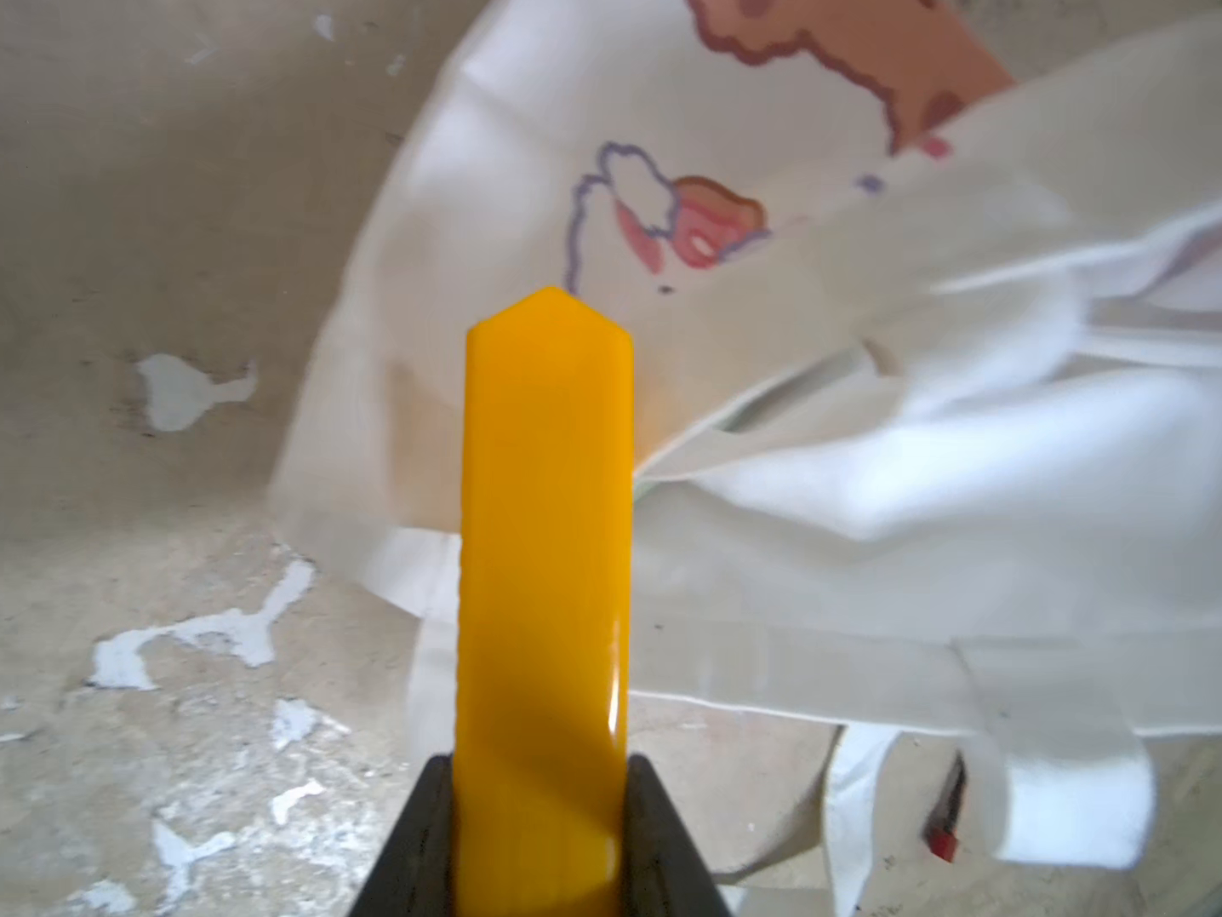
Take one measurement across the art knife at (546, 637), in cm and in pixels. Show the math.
True size ≈ 2.4 cm
Edges: (459, 636), (628, 639)
Size in the image = √((628 − 459)² + (639 − 636)²) = 169 px
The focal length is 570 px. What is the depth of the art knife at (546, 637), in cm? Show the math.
Depth = focal length × true size / size in the image = 570 × 2.4 / 169 = 8.1 cm
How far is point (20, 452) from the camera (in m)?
0.152
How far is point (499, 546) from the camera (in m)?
0.080
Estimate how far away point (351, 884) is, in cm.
18.3
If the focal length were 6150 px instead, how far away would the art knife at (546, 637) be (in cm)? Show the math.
Depth = focal length × true size / size in the image = 6150 × 2.4 / 169 = 87.3 cm
